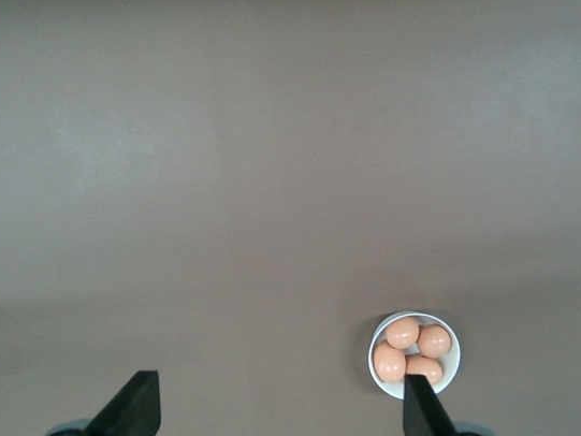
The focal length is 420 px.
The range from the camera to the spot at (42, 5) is 54.5 centimeters.
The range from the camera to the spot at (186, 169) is 55.6 centimeters.
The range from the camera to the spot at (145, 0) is 53.9 centimeters.
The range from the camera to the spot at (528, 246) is 54.6 centimeters.
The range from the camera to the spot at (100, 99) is 55.3 centimeters.
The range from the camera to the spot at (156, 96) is 54.9 centimeters.
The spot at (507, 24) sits 52.2 centimeters from the camera.
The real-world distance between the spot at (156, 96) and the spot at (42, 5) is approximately 17.7 centimeters.
